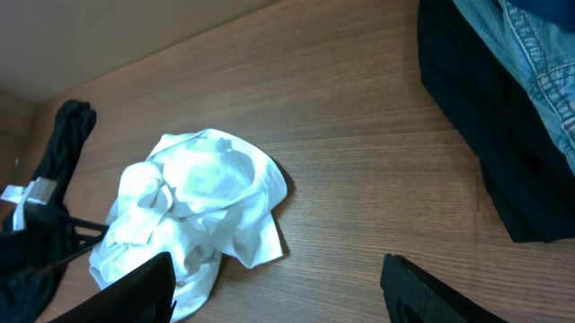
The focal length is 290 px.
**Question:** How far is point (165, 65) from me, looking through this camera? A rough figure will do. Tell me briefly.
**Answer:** That's 552mm.

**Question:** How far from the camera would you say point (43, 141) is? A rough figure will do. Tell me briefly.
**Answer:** Roughly 767mm from the viewpoint.

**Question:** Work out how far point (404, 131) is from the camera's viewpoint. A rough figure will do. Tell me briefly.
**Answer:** Roughly 288mm.

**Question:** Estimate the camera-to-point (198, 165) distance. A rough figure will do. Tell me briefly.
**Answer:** It's roughly 326mm from the lens.

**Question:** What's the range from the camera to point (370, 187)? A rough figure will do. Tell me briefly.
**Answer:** 290mm or so.

